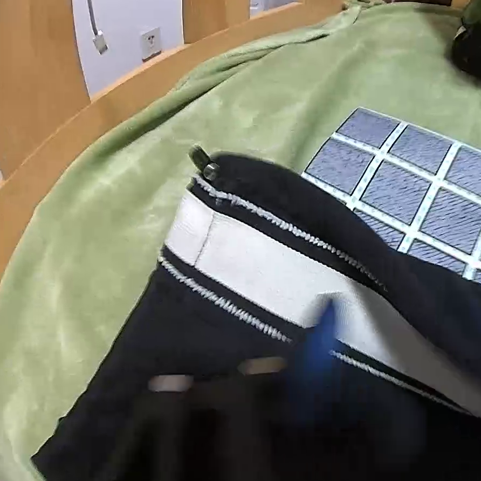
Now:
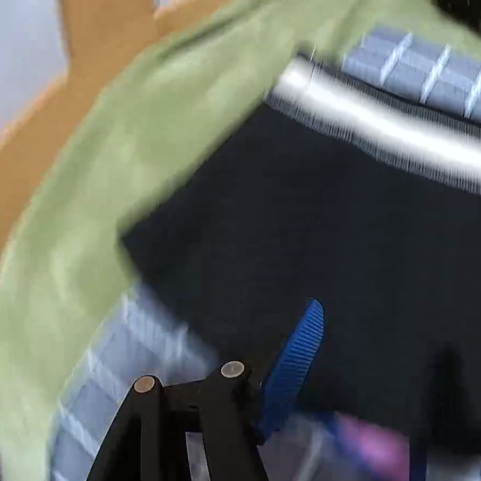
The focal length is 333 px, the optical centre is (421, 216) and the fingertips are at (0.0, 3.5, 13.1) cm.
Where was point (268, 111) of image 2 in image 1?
[165, 276]
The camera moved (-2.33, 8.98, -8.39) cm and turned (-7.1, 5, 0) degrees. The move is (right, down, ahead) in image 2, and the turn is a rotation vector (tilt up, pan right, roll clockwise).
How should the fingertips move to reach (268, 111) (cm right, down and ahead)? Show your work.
Same point in image 1: (165, 276)
Lens distortion: too large to triangulate
Estimated depth ≈ 21.7 cm
Right of the camera ≈ -11.2 cm
Down from the camera ≈ -7.7 cm
Offset = (right, down, depth) − fingertips = (-11.2, -7.7, 21.7) − (0.0, 3.5, 13.1) = (-11.2, -11.2, 8.6) cm
Is that point where the fingertips would close? no
